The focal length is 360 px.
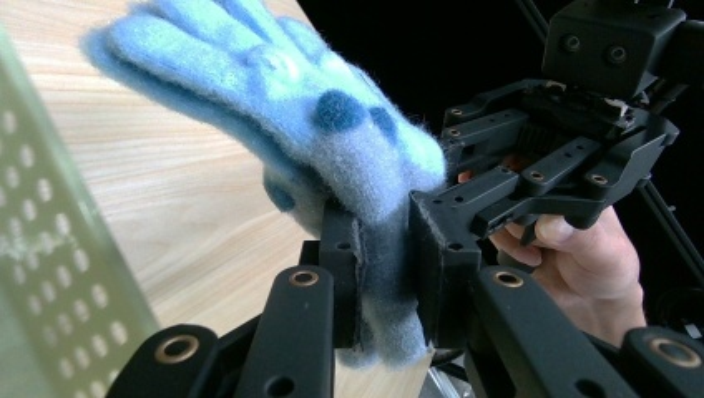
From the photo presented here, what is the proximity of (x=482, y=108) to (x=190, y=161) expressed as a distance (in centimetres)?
21.8

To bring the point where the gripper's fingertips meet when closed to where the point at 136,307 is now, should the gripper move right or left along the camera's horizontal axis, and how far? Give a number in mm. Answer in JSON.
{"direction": "left", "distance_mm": 86}

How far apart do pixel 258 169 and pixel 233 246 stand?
90mm

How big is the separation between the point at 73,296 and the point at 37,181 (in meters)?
0.046

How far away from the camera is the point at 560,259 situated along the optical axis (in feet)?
0.674

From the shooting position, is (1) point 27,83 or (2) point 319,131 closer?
(2) point 319,131

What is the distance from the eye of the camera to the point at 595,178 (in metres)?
0.136

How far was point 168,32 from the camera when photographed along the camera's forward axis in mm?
80

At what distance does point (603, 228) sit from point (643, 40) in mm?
95

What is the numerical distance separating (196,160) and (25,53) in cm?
11.9

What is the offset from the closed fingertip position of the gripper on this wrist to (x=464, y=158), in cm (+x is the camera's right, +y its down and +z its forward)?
(4.3, -2.7, 5.4)

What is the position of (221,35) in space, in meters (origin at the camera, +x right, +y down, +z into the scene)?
(-0.031, -0.039, 0.085)

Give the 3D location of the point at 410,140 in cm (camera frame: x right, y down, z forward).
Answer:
(1.6, -1.6, 9.8)

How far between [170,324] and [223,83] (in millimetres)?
184

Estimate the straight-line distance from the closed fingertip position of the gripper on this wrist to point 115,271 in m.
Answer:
0.097

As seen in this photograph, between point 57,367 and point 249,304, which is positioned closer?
point 57,367

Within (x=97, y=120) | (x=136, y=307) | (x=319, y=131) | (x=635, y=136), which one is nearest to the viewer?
(x=319, y=131)

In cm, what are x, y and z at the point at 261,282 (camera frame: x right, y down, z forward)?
(-7.0, 6.4, 27.8)

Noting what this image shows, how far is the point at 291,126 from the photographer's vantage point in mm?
82

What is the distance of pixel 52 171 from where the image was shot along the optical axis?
0.433 feet

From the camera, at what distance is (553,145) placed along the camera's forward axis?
0.166 meters

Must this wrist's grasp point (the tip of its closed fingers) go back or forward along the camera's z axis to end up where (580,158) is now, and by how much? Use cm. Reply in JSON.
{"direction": "forward", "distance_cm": 2.8}

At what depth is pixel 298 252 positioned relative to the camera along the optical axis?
0.324 m

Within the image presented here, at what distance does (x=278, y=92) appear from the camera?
0.275 feet

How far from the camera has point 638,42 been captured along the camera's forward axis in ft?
0.460

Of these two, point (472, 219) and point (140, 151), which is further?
point (140, 151)

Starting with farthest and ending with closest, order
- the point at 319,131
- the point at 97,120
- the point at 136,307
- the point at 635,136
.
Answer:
1. the point at 97,120
2. the point at 635,136
3. the point at 136,307
4. the point at 319,131
